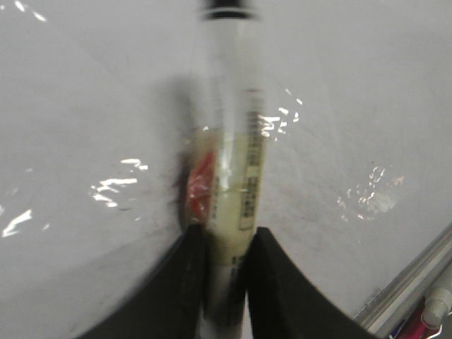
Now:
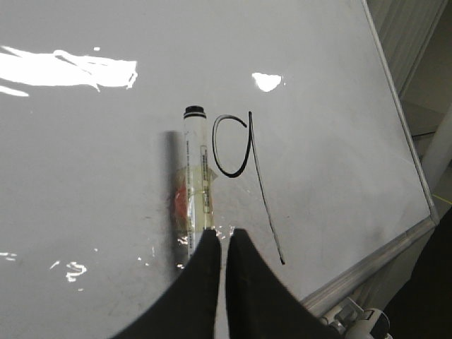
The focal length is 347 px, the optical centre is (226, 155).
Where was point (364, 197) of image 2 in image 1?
out of view
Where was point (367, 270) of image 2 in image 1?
out of view
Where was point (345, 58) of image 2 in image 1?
out of view
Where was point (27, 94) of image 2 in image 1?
out of view
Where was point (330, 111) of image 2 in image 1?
out of view
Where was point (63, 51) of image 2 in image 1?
out of view
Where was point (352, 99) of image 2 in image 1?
out of view
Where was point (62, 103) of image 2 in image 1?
out of view
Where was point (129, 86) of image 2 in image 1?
out of view
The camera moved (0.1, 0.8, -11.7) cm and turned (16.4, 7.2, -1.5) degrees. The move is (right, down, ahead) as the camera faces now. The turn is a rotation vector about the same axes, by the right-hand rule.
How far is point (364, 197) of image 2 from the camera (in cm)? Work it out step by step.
In image 1: out of view, so can't triangulate
Depth by eye ~ 44.3 cm
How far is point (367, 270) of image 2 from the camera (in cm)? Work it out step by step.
In image 1: out of view, so can't triangulate
Depth by eye ~ 38.6 cm
